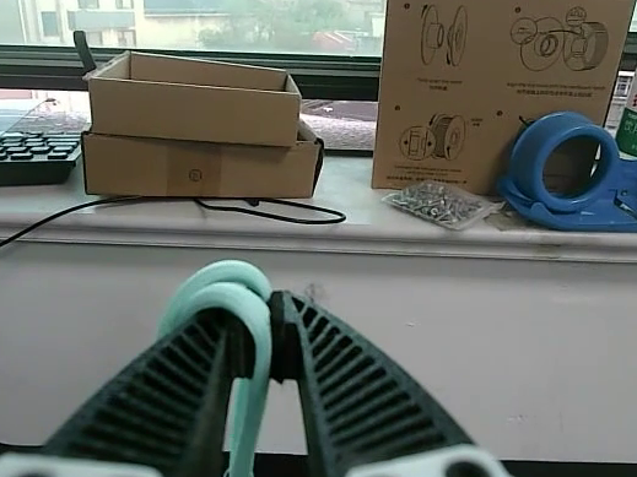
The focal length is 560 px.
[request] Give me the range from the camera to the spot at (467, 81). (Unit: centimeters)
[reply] approx. 44.5 centimeters
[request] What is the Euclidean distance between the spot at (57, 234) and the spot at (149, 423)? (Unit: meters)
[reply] approx. 0.406 meters
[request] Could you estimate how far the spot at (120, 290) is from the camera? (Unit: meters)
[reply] approx. 0.470 meters
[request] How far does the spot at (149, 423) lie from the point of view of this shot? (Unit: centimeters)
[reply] approx. 9.2 centimeters
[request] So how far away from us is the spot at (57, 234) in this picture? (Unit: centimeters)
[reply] approx. 45.1 centimeters
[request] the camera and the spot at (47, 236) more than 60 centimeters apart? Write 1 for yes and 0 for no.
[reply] 0
